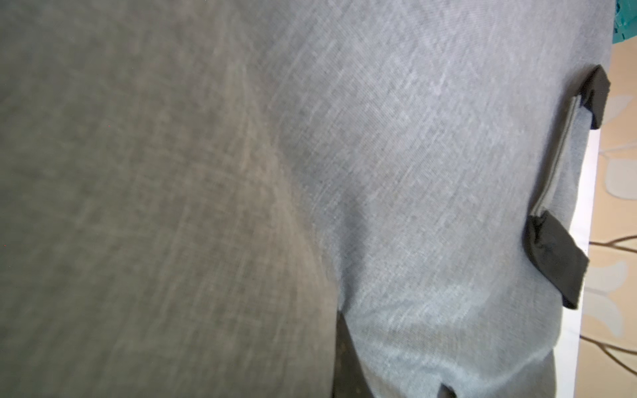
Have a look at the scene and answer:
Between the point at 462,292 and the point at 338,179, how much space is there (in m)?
0.088

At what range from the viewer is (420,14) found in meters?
0.078

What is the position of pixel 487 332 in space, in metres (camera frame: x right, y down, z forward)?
(0.100, 0.074, 0.130)

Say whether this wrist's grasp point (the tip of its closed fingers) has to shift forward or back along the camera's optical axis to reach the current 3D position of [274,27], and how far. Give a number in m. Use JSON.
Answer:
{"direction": "back", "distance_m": 0.029}

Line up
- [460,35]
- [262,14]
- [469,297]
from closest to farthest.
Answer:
1. [262,14]
2. [460,35]
3. [469,297]

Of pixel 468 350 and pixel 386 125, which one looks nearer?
pixel 386 125

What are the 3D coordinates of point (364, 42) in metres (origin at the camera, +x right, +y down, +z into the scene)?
(0.015, -0.048, 0.073)

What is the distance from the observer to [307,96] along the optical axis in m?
0.071

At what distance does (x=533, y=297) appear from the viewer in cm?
16.1

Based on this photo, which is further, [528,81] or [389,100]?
[528,81]

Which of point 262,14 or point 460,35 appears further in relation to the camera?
point 460,35

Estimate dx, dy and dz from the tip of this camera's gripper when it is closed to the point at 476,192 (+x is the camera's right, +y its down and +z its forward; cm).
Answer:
(7.4, -5.3, 0.9)

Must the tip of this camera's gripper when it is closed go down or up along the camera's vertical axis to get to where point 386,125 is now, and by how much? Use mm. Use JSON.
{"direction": "up", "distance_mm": 75}

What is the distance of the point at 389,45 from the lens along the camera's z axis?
76 millimetres

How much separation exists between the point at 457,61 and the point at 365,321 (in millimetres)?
113

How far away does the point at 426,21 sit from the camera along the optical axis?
80 mm

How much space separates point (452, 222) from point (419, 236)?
1.8 cm

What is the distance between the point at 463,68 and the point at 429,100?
24 mm

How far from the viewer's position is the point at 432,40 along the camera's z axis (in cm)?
8.3

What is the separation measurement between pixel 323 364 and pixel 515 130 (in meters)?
0.140

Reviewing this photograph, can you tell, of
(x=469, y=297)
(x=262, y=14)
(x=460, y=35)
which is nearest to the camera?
(x=262, y=14)

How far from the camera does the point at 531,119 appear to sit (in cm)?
12.8

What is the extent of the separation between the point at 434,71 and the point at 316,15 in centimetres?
4.9

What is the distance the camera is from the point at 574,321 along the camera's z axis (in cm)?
29.8

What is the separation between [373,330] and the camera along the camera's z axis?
4.23 inches

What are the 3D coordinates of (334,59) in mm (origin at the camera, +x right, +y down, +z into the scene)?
(5, -41, 71)

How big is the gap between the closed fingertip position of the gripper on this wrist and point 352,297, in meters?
0.018
